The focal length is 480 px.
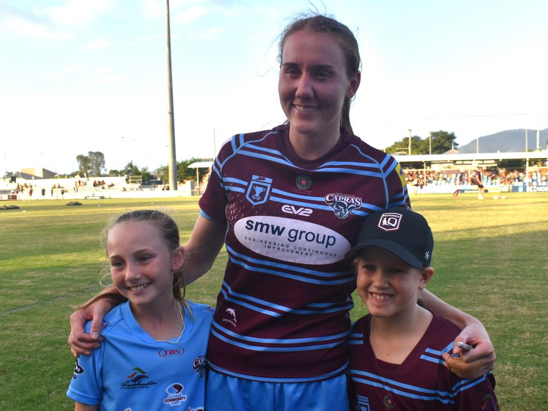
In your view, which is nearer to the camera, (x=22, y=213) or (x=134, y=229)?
(x=134, y=229)

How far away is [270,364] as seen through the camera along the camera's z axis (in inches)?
68.2

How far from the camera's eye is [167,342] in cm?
188

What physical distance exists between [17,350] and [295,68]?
147 inches

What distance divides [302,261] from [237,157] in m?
0.51

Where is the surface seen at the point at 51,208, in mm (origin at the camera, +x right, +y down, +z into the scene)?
(-13012, 203, 28281)

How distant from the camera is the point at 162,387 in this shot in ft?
5.95

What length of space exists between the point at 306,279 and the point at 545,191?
4459cm

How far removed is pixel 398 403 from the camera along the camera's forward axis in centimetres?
170

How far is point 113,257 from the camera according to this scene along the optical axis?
1897 mm

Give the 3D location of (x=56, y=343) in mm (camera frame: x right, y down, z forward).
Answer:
(-1932, 1231, 4312)

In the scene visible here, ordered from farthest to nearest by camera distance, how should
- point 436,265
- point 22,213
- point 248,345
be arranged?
point 22,213
point 436,265
point 248,345

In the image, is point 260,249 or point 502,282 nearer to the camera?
point 260,249

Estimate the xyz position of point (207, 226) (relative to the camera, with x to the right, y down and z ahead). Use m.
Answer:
(-0.30, 0.09, 2.15)

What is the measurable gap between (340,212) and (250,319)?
0.52m

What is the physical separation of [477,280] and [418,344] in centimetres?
533

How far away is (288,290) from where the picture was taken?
69.1 inches

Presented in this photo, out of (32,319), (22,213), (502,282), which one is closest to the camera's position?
(32,319)

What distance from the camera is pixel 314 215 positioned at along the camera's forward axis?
1.76 m

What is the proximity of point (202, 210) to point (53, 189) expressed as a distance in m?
57.1

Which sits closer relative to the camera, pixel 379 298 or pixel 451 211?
pixel 379 298

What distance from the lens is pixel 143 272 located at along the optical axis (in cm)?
188

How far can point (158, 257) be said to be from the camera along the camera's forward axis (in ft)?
6.37
